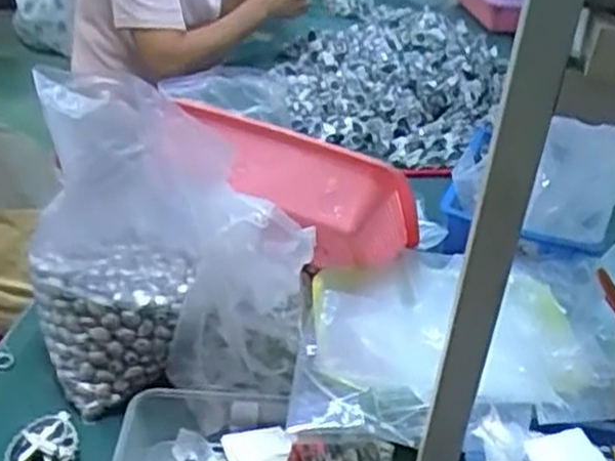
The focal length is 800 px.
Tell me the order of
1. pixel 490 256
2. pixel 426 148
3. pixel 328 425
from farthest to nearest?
pixel 426 148
pixel 328 425
pixel 490 256

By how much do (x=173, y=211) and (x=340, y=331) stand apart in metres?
0.208

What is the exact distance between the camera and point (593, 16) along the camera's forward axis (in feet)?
1.452

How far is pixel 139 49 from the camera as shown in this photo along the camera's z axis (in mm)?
2137

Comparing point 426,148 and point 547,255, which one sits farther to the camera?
point 426,148

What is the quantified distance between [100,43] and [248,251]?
1.954 meters

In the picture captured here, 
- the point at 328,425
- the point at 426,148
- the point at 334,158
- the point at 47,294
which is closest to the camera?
the point at 328,425

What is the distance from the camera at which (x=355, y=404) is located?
2.300 ft

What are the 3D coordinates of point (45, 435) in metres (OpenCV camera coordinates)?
(-0.237, 0.186, 0.734)

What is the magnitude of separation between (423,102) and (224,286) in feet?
2.348

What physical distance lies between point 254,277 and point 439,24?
845mm

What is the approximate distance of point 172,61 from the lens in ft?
6.179

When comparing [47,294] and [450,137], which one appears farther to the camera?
[450,137]

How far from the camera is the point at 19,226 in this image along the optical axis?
4.109ft

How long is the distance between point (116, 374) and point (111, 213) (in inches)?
6.21

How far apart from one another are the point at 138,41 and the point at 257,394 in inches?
60.79

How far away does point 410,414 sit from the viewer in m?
0.678

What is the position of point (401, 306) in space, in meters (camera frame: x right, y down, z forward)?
(0.099, 0.080, 0.835)

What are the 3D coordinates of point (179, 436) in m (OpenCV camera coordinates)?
(-0.117, 0.190, 0.741)

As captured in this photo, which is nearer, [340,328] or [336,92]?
[340,328]

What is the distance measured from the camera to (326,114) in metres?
1.416

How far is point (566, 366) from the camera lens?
758mm

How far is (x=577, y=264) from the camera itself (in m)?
0.926
